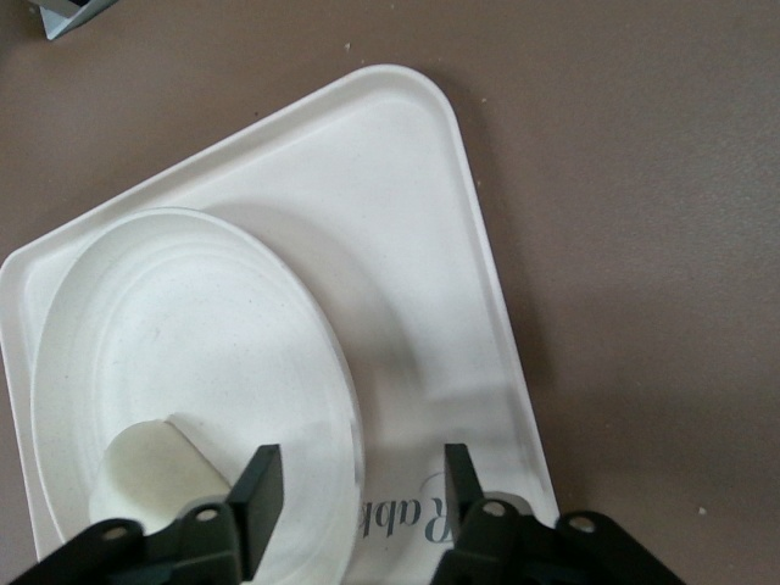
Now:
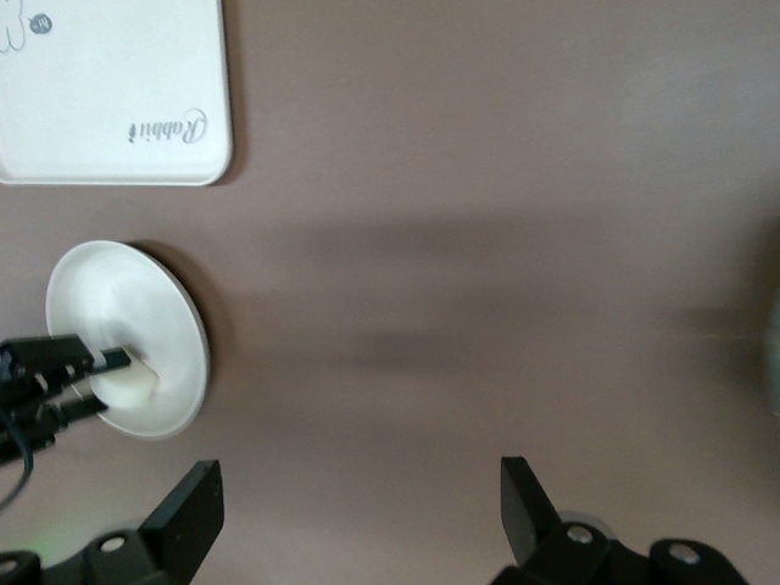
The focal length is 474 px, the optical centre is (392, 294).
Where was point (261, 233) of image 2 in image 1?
out of view
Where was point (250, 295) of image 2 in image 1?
out of view
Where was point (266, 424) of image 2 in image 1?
out of view
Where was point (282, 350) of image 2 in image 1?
out of view
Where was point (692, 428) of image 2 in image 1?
out of view
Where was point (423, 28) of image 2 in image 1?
out of view
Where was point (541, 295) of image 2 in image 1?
out of view
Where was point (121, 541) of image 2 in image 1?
on the gripper
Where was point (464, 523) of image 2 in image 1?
out of view
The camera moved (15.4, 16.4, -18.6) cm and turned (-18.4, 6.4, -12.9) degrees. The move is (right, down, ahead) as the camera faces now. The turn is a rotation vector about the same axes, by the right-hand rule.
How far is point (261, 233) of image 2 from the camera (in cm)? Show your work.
In image 1: out of view, so can't triangulate
Estimated depth: about 39.3 cm
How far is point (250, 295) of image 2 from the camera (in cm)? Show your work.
In image 1: out of view, so can't triangulate
Estimated depth: about 41.3 cm
